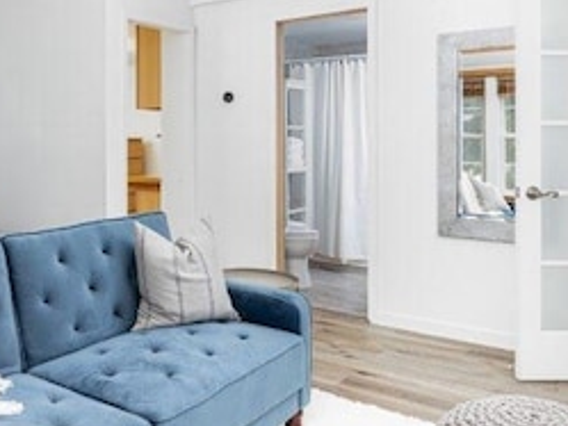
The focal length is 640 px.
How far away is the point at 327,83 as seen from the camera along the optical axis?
6.67 m

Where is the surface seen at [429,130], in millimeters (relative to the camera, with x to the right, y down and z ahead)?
(834, -517, 4232)

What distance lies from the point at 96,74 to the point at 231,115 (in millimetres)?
1140

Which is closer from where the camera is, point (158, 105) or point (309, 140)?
point (158, 105)

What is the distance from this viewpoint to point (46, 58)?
4228mm

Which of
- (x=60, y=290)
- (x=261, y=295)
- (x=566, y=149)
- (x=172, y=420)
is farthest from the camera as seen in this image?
(x=566, y=149)

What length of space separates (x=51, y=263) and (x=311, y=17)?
287 cm

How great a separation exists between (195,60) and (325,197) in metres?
2.35

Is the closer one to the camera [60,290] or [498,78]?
[60,290]

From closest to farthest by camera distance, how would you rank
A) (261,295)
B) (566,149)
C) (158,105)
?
(261,295) → (566,149) → (158,105)

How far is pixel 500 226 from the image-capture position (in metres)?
4.17

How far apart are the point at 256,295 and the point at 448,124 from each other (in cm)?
196

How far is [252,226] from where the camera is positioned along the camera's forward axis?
477 centimetres

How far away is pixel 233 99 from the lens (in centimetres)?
475

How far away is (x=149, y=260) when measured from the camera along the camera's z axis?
2.61 m

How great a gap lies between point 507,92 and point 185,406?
3454mm

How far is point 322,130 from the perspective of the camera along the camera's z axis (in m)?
6.74

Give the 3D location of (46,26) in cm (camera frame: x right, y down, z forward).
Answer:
(-167, -133, 421)

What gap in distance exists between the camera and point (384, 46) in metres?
4.28

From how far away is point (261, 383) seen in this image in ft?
7.76

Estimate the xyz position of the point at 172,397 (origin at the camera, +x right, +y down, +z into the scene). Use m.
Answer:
(-0.35, 0.56, 1.97)

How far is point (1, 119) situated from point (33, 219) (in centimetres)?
84

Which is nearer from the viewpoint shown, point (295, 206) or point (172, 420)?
point (172, 420)
